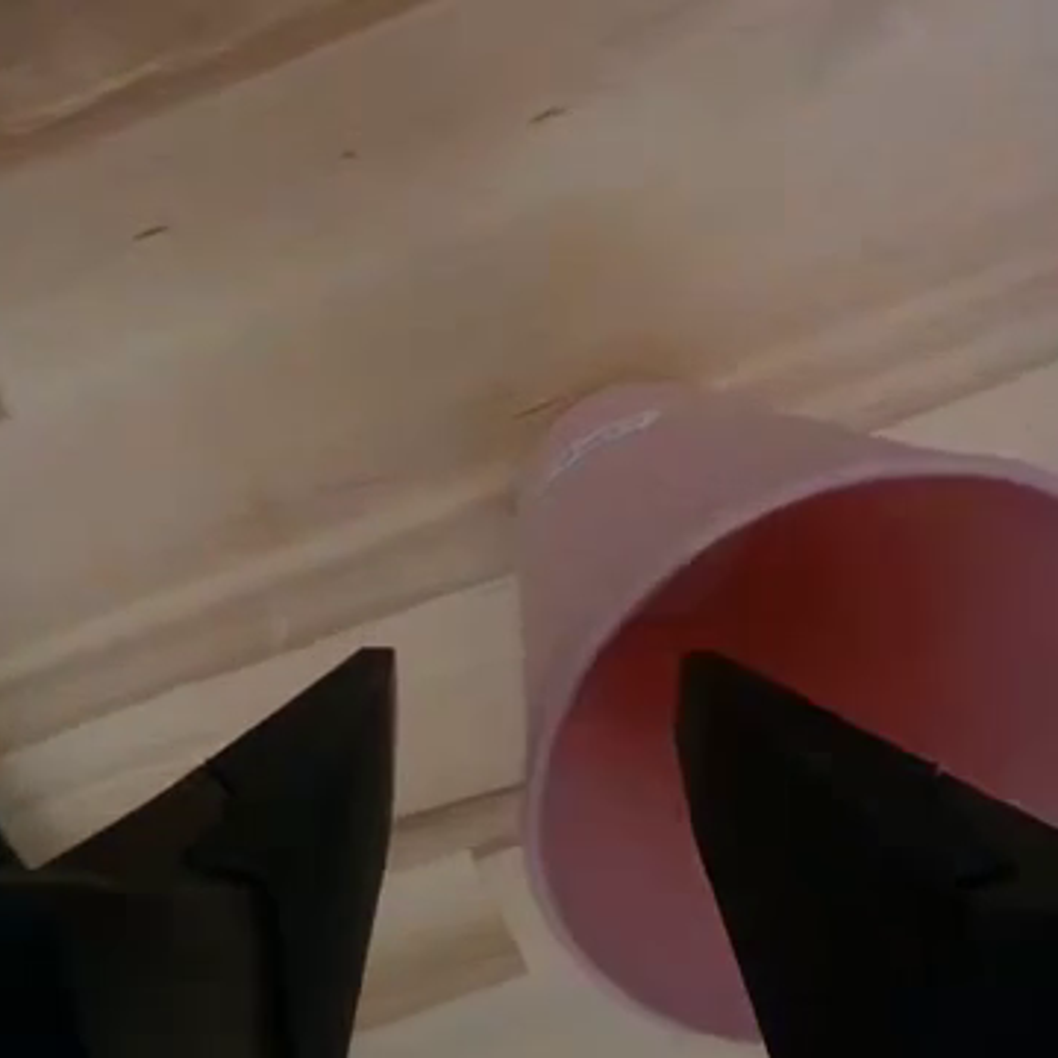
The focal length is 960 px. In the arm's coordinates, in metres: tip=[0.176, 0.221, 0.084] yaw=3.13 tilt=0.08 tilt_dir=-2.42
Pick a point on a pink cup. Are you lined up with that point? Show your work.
Pink cup: pixel (956, 633)
Going straight down, the gripper lands at: (483, 493)
Error right in the image ≈ 0.066 m
Error up in the image ≈ -0.006 m
Image right, in the arm's axes = (cos(yaw), sin(yaw)) = (cos(3.13), sin(3.13)) = (-1.000, 0.012)
Image up, in the arm's axes = (-sin(yaw), cos(yaw)) = (-0.012, -1.000)
Move = error right * image right + error up * image up = 0.066 * (-1.000, 0.012) + (-0.006) * (-0.012, -1.000) = (-0.066, 0.007) m
Goal = tip + move = (0.176, 0.221) + (-0.066, 0.007) = (0.110, 0.228) m
Length of the move = sqrt((-0.066)^2 + 0.007^2) = 0.066 m
Lined up (within 0.02 m)? 0.066 >= 0.02, so no
